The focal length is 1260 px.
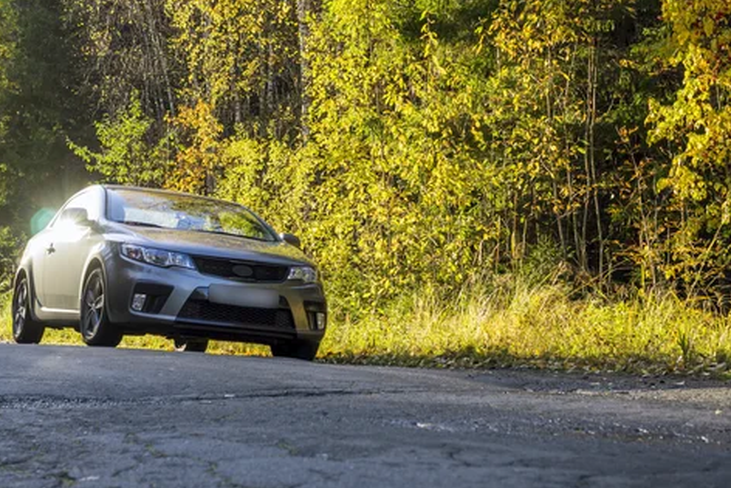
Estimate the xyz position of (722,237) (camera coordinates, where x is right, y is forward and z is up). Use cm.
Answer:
(475, 1671, 8)

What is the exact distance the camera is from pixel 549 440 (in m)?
5.04

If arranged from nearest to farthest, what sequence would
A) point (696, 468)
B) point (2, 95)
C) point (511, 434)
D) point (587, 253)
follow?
point (696, 468) < point (511, 434) < point (587, 253) < point (2, 95)

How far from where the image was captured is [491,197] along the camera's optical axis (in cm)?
1609

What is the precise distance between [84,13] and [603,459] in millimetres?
34752

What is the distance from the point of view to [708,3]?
14517 mm

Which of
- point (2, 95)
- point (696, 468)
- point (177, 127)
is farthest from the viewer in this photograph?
point (2, 95)

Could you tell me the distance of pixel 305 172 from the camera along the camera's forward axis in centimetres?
1846

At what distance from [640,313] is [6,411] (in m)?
7.53

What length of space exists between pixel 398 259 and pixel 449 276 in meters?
0.88

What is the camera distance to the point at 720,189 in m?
15.7

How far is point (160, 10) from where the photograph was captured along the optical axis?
106ft

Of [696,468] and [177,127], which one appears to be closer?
[696,468]

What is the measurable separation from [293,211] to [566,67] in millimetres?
4645

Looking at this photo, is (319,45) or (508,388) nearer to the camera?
(508,388)

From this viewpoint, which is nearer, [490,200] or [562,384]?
[562,384]

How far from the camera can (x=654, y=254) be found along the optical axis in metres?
15.3

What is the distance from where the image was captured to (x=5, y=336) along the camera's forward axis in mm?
18101

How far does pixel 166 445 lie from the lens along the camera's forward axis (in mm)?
4854

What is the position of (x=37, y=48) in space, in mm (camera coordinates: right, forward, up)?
(-10786, 41503, 6426)

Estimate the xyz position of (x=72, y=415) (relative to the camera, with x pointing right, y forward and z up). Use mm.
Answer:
(-1372, 5888, -804)

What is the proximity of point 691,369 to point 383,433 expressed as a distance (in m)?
5.47

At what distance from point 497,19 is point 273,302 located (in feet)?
21.0
